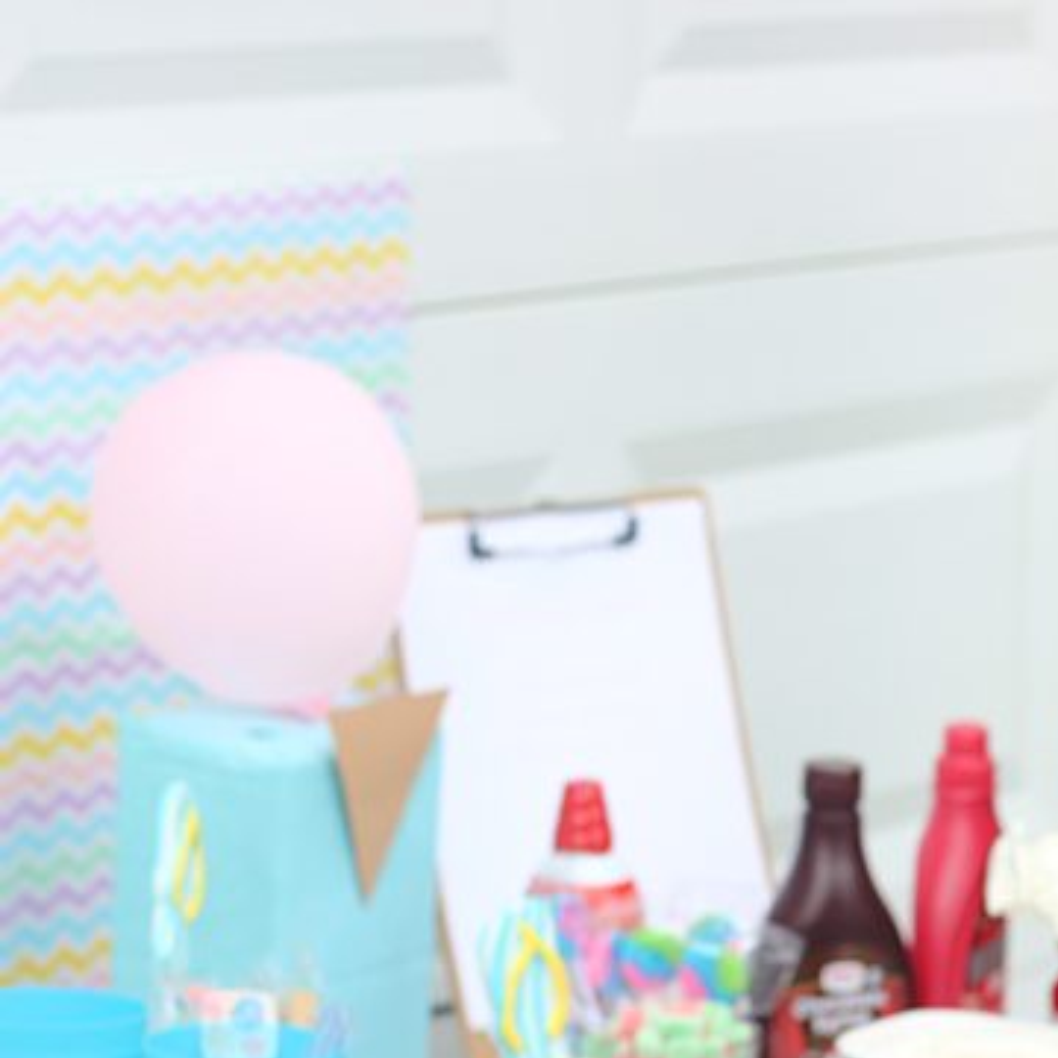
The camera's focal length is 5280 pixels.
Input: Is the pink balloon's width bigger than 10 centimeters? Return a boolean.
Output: True
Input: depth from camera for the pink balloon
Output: Approx. 245 centimeters.
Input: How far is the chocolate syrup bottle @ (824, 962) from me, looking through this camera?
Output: Approx. 252 centimeters.
